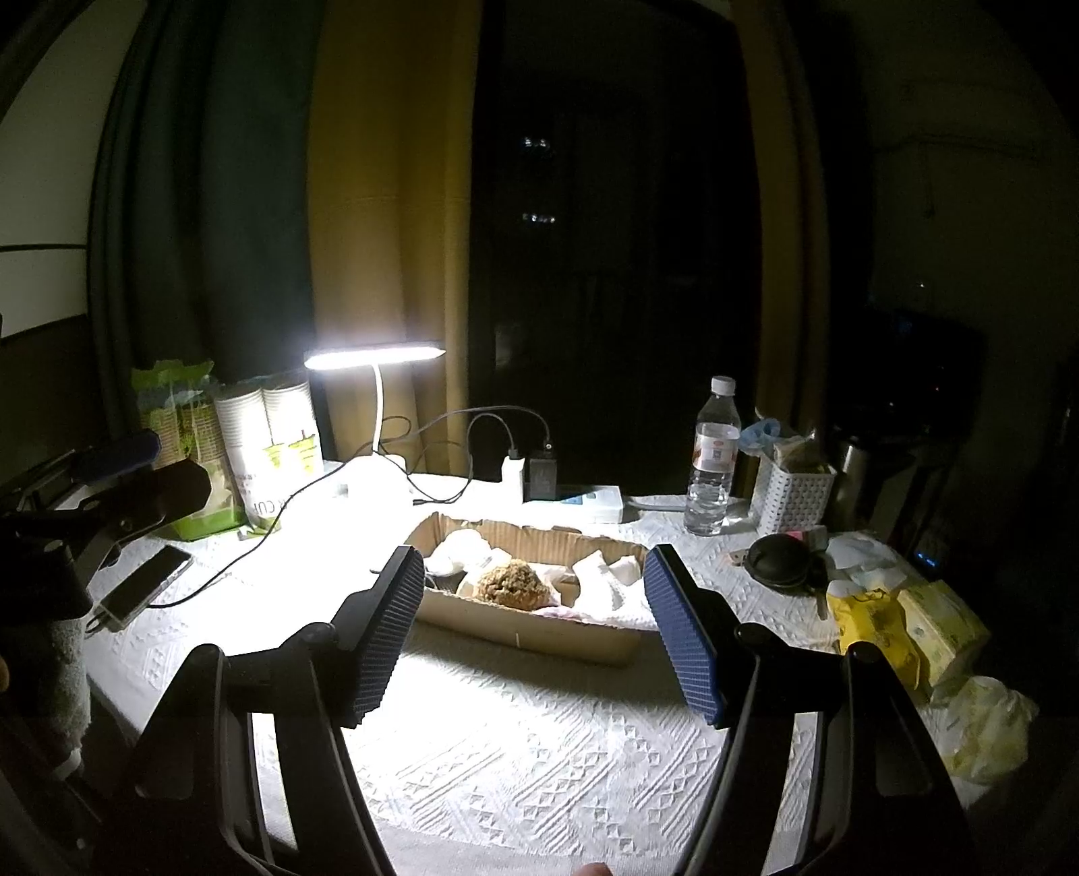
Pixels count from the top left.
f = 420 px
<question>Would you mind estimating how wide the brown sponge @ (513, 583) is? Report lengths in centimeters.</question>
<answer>I'd put it at 6.8 centimeters.</answer>
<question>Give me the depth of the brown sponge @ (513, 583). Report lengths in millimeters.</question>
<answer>Roughly 371 millimeters.</answer>
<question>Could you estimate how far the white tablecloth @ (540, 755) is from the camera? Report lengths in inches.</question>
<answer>Roughly 10.5 inches from the viewpoint.</answer>
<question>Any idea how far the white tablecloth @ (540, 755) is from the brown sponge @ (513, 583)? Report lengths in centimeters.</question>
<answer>Looks like 16.3 centimeters.</answer>
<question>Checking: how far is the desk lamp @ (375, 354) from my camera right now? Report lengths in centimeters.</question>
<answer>The camera is 42.0 centimeters from the desk lamp @ (375, 354).</answer>
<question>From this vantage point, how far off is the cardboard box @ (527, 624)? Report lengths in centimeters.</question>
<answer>About 35.0 centimeters.</answer>
